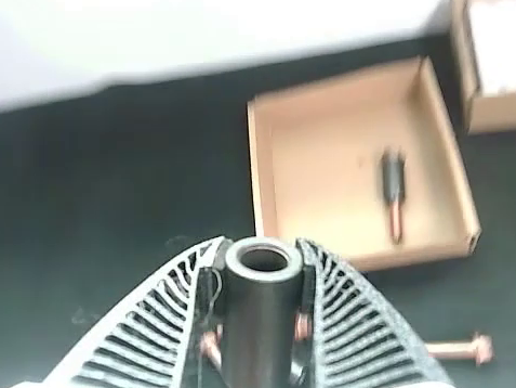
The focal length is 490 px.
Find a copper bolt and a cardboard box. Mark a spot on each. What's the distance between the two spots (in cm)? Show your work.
Copper bolt: at (478, 349), depth ≈ 32.4 cm
Cardboard box: at (319, 136), depth ≈ 43.6 cm
Offset in the image plane ≈ 17.6 cm
Depth offset = 43.6 − 32.4 = 11.2 cm
Straight-line distance = √(offset in the image plane² + depth offset²) = √(17.6² + 11.2²) = 20.9 cm
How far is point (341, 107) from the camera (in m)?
0.441
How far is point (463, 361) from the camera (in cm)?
33.4
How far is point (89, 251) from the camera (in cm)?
46.0
